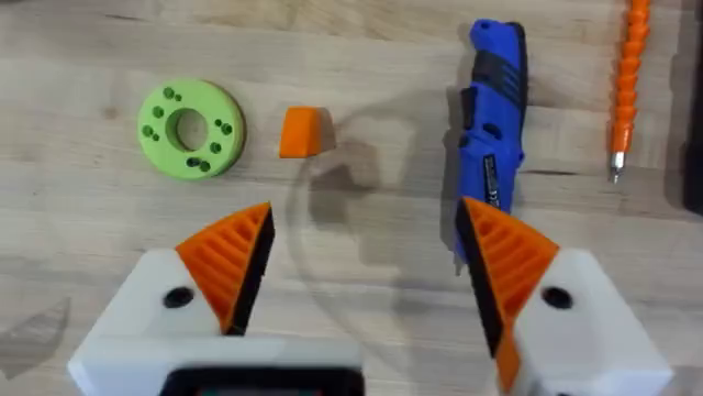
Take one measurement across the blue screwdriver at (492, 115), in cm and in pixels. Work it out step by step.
Physical size ≈ 5.0 cm
Edges: (461, 113), (524, 117)
Size in the image = √((524 − 461)² + (117 − 113)²) = 63 px
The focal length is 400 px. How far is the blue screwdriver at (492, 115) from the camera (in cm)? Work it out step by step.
Distance = focal length × physical size / size in the image = 400 × 5.0 / 63 = 31.7 cm
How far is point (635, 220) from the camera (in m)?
0.371
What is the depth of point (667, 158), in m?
0.363
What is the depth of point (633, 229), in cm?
37.2
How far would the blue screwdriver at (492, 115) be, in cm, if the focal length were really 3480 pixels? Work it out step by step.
Distance = focal length × physical size / size in the image = 3480 × 5.0 / 63 = 276.2 cm
